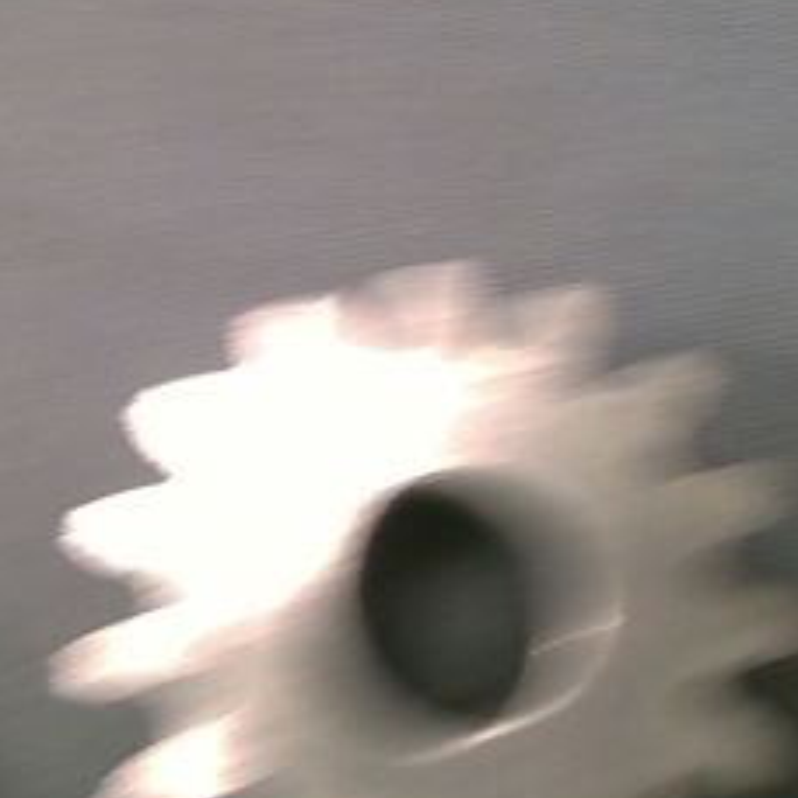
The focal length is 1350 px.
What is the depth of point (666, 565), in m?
0.08
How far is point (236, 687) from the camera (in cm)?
8.3
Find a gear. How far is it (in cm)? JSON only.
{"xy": [393, 421], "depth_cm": 8.5}
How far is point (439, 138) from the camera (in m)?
0.11
